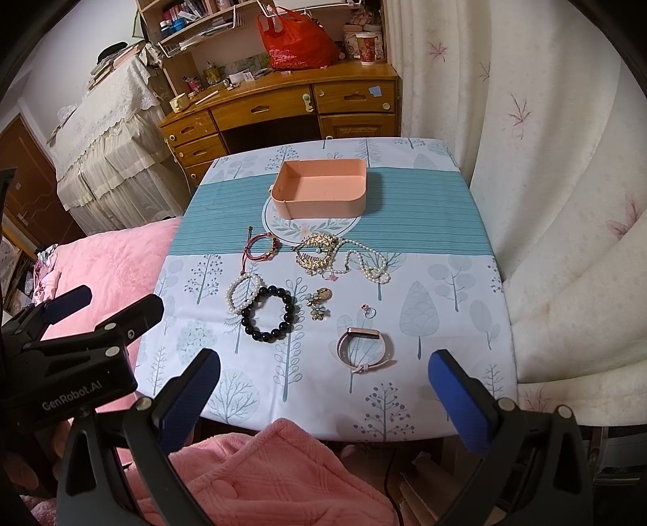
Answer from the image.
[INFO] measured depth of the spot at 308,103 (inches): 34
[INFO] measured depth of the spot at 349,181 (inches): 19
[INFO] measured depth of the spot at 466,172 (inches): 19
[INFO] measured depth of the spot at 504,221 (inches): 13
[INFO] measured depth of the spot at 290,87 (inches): 31
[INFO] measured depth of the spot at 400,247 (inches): 16
